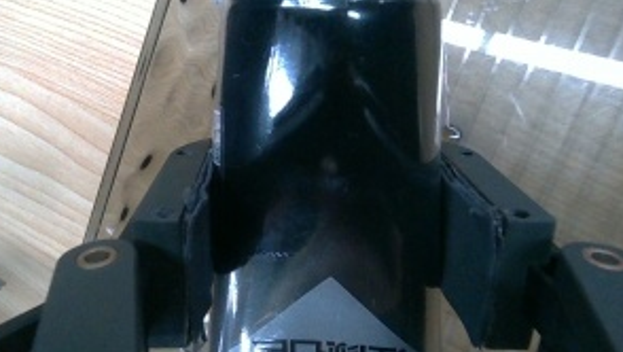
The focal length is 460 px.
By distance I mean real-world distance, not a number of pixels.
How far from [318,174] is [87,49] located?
17.5 cm

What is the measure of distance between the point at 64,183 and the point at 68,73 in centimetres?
5.4

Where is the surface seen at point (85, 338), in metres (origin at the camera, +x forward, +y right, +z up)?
(0.053, -0.027, -0.019)

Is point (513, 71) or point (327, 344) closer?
point (327, 344)

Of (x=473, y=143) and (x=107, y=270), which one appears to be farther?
(x=473, y=143)

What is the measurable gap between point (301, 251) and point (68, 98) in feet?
0.60

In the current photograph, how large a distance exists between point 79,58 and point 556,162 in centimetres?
20.4

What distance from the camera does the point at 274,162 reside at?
0.08 m

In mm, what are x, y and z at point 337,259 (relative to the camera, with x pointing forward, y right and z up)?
(81, 4, -14)

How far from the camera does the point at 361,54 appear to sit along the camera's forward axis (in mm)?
76

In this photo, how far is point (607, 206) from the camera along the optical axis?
15.6 centimetres

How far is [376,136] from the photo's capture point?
0.262 ft

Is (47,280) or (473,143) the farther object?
(47,280)

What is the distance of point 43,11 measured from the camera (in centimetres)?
21.2

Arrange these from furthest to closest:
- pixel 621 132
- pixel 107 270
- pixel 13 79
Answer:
1. pixel 13 79
2. pixel 621 132
3. pixel 107 270

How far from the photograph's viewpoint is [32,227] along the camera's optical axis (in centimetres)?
22.7

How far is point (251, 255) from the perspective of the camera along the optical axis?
0.08m

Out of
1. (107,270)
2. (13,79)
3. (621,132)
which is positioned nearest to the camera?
(107,270)

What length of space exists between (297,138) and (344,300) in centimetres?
2.9

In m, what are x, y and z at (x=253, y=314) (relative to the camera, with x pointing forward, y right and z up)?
(0.082, -0.010, -0.024)

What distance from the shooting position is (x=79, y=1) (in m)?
0.20

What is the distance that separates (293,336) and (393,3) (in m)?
0.06

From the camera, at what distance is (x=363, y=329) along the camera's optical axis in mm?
81
